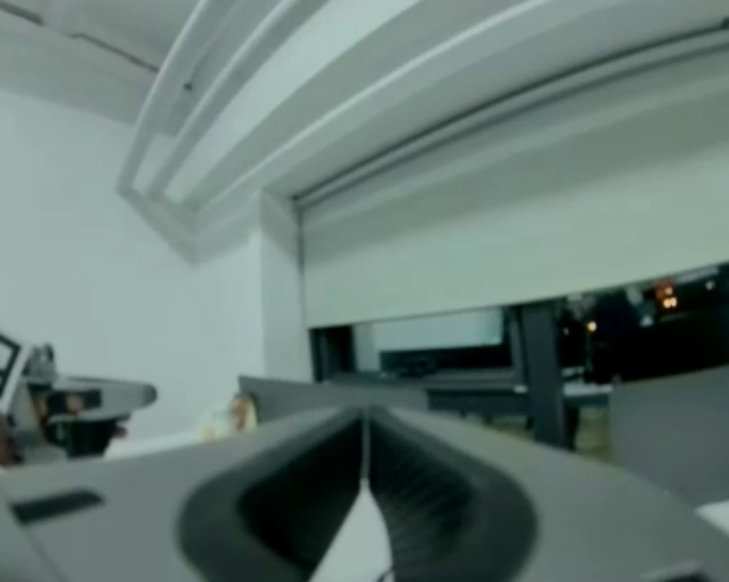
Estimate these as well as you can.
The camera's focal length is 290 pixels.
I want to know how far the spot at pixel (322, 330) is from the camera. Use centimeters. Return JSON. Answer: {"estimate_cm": 130.4}
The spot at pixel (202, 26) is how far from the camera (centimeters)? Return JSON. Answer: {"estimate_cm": 59.9}
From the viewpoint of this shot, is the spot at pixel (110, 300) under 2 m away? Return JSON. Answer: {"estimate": true}
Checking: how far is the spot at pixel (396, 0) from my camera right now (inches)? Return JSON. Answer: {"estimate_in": 24.9}
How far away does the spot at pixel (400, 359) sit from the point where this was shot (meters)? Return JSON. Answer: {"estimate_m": 1.160}
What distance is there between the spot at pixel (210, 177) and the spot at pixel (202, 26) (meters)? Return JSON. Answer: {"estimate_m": 0.908}
